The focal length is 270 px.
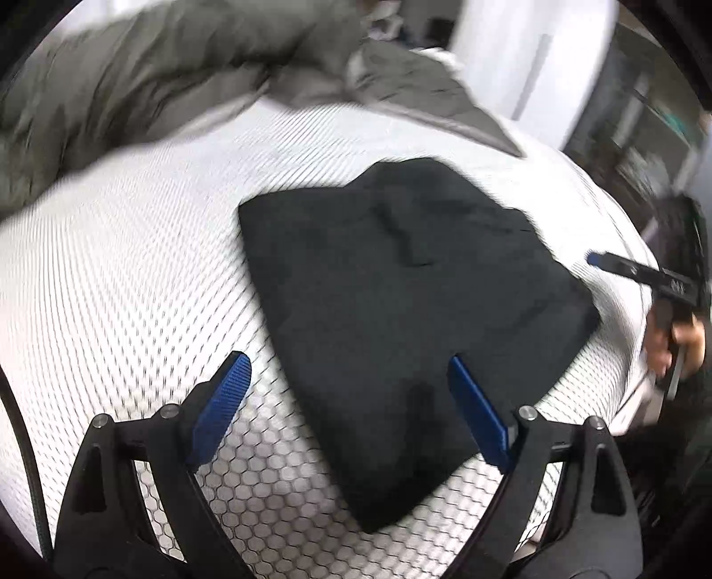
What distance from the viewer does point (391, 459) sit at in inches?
4.26

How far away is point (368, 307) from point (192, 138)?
43.1 centimetres

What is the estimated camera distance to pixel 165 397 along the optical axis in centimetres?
12.4

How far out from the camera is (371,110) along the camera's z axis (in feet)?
1.81

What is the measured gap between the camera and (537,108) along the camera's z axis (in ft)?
4.80

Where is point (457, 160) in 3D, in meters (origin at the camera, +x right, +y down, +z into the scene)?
(0.190, -0.218, 0.427)

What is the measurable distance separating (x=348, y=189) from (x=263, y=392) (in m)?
0.17

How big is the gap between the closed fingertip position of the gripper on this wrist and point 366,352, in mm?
13

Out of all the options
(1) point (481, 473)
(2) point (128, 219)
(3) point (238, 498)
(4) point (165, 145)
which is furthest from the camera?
(4) point (165, 145)

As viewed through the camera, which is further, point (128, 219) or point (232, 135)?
point (232, 135)

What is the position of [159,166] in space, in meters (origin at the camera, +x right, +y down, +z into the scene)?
(-0.268, -0.166, 0.297)

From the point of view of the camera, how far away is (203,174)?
29.1cm

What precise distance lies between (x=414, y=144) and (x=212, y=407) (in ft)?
1.61

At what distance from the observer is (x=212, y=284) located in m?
0.18

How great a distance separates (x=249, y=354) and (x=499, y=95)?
2523 mm

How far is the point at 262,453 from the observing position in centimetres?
11.8

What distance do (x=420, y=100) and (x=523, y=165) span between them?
30.0cm

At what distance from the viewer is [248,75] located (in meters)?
0.48

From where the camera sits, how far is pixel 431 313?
0.16 m

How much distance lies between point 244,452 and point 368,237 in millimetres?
156

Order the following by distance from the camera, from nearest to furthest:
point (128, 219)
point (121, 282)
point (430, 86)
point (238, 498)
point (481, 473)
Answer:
point (238, 498) < point (481, 473) < point (121, 282) < point (128, 219) < point (430, 86)

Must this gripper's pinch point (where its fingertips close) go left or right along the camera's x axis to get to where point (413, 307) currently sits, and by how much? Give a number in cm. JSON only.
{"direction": "right", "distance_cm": 3.8}

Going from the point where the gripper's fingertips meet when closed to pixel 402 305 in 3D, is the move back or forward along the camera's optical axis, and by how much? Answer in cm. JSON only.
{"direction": "forward", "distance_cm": 3.1}

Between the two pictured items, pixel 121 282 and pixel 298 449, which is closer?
pixel 298 449

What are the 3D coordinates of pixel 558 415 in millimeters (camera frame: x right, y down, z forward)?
(159, 100, 148)

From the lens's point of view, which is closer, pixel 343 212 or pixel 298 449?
pixel 298 449

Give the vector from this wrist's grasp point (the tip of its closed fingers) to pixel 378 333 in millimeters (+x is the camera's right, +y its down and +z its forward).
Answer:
(16, -8, 17)
